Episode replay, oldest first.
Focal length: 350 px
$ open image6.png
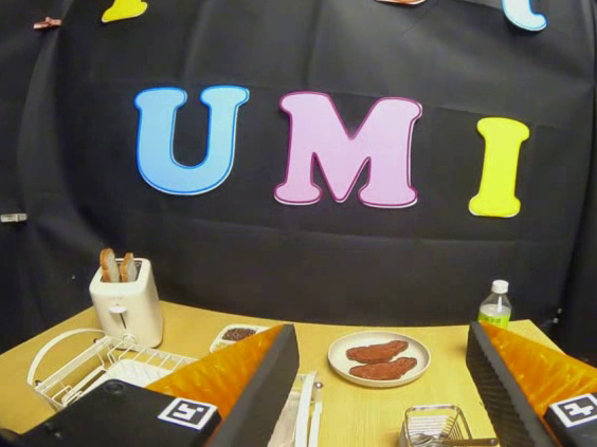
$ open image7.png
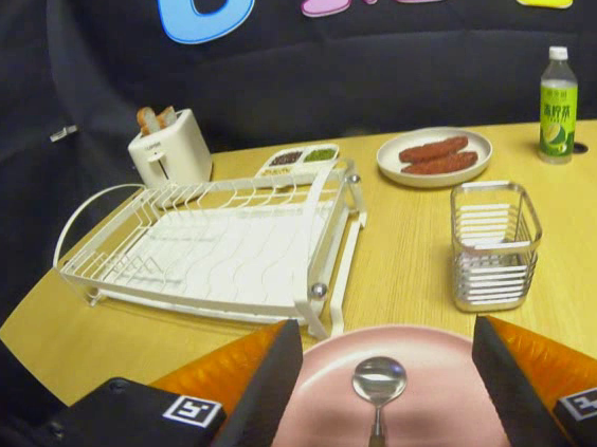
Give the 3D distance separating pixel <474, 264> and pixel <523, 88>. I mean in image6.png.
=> ~57.8 cm
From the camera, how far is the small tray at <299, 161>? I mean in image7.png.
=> ~67.3 cm
